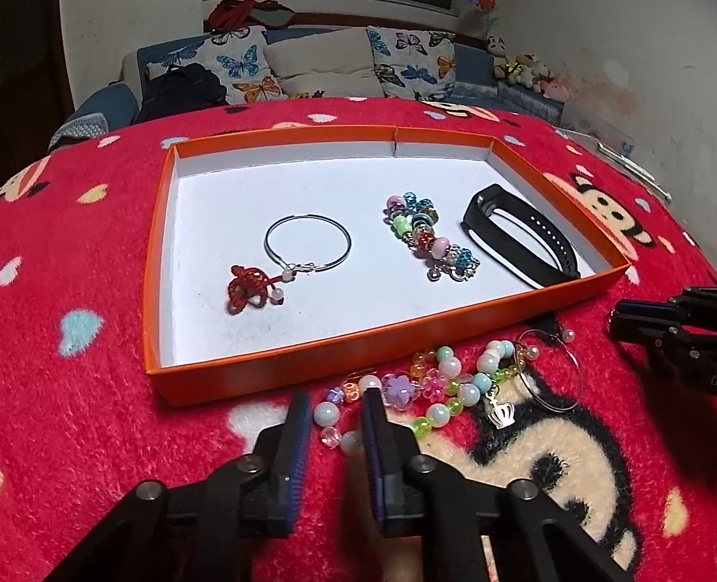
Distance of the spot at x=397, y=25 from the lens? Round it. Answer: The depth is 180 centimetres.
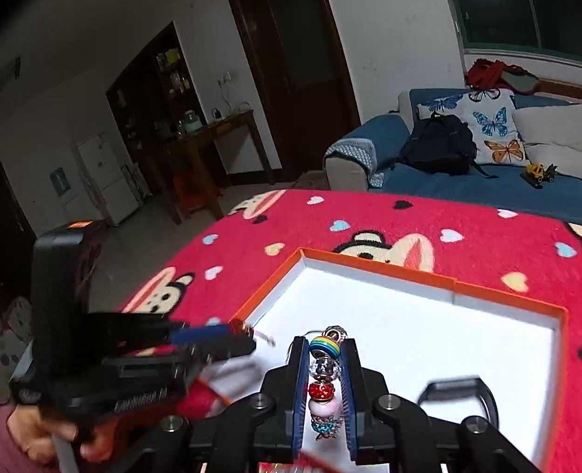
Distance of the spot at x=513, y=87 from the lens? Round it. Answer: The depth is 114 centimetres.
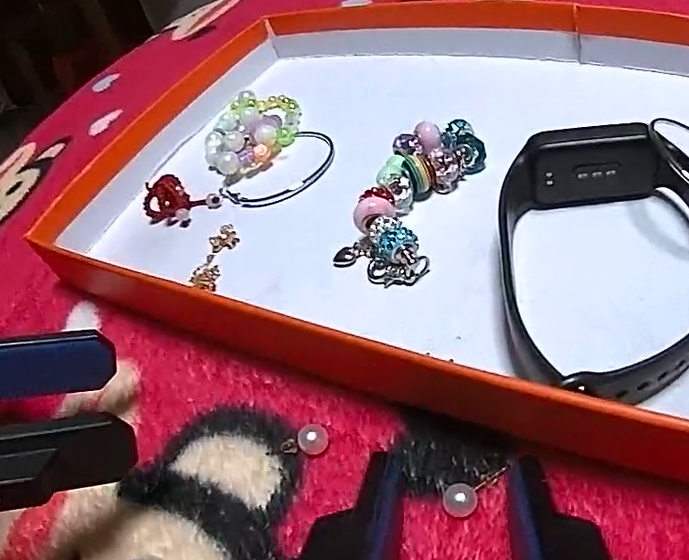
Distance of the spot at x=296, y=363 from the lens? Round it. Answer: The depth is 15 centimetres.
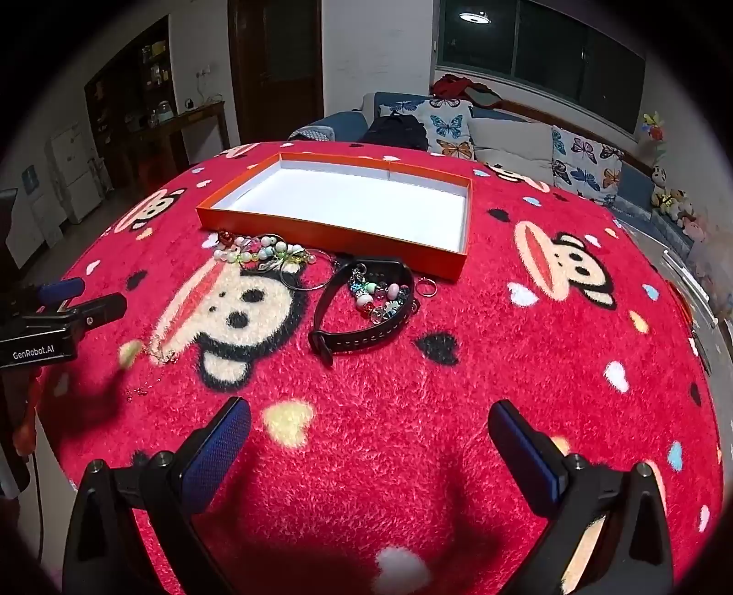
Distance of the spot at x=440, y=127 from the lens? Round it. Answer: The depth is 141 centimetres.
